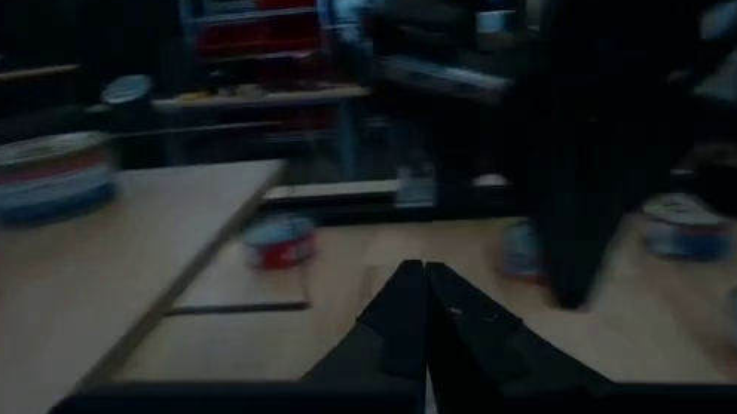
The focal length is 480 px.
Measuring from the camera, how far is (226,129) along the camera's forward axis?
340.2 centimetres

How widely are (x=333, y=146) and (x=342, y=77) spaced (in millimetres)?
513

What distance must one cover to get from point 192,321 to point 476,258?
292 mm

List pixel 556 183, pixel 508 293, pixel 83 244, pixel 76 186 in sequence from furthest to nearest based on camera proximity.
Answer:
pixel 508 293 > pixel 76 186 > pixel 83 244 > pixel 556 183

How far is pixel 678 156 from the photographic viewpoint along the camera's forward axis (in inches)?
6.28

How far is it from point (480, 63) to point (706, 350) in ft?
1.02

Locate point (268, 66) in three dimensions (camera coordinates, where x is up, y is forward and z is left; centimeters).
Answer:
(96.8, 331.7, 68.3)

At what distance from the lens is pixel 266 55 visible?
11.013ft

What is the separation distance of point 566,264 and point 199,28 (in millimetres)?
4087

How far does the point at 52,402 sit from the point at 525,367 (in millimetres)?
156

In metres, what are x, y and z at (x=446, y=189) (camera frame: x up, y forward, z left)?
(0.025, 0.675, -0.111)

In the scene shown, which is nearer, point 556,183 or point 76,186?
point 556,183

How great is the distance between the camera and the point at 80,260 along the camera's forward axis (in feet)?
0.84

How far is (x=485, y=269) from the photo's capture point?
494mm

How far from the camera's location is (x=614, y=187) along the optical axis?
151mm

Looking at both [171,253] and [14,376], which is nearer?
[14,376]

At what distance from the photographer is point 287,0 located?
362.7 cm

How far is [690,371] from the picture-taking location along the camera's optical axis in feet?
1.08

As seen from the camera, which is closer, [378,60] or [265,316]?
[378,60]

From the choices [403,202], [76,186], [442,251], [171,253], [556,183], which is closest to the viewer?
[556,183]

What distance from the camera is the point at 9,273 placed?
25.0 centimetres

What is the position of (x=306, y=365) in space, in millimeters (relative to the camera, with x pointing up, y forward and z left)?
(-125, 380, 48)
